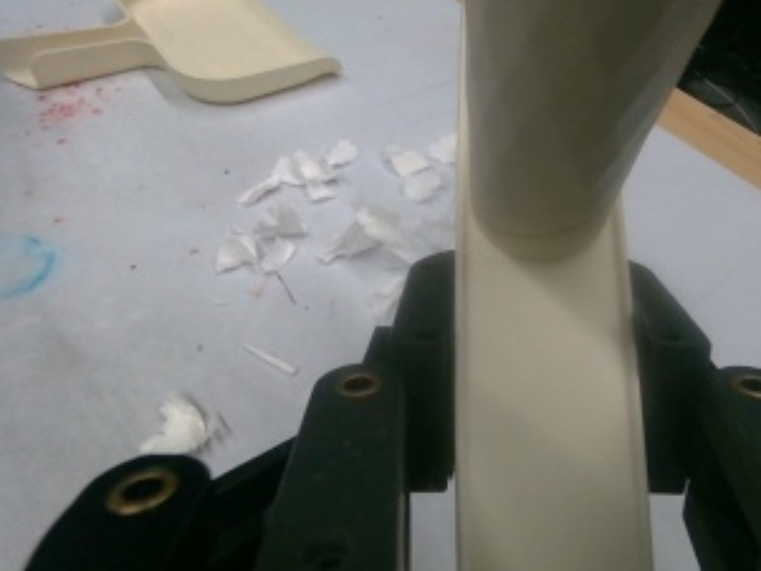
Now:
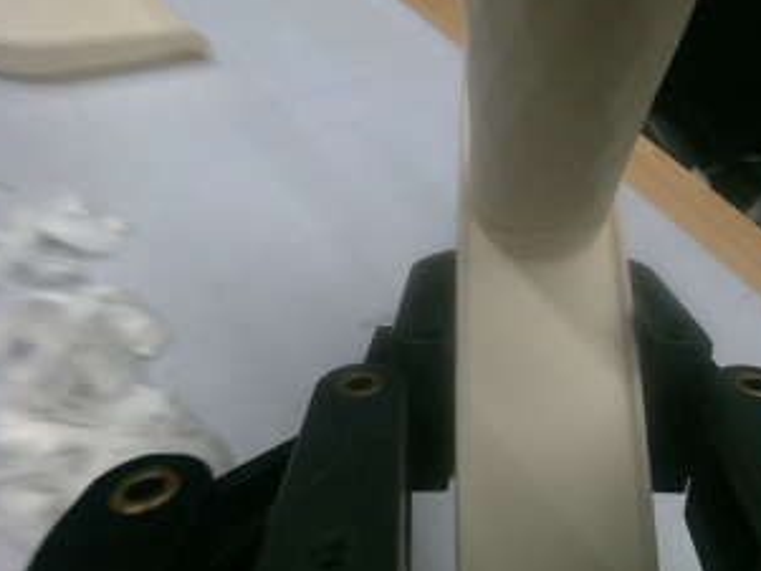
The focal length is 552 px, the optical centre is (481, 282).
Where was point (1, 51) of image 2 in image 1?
[212, 86]
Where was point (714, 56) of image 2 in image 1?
out of view
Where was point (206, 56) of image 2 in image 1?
[338, 75]
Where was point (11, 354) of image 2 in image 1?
[244, 270]
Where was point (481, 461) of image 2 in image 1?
moved
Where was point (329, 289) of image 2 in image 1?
[441, 226]
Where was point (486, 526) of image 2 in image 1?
moved
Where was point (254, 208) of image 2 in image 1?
[383, 175]
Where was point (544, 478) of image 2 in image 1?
moved
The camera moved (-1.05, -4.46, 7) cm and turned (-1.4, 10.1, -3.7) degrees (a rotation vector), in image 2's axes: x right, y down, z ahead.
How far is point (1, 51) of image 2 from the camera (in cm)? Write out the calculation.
In image 1: (212, 86)
Lens distortion: small
Corrected for the turn = (212, 86) rotated by (1.4, -10.1, 3.7) degrees = (91, 25)
Shift in x = 91 - 1 = 90 px
Pixels from centre = 91 - 481 = -390 px
Depth = (focal length * move right - pixels from centre * move ahead) / shift = (552 * (-1.05) - (-390) * 7) / 90 = (-579.6 - (-2730)) / 90 = 2150.4 / 90 = 23.9 cm
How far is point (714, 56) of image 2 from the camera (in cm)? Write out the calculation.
In image 1: out of view, so can't triangulate
Depth by eye: about 155.8 cm
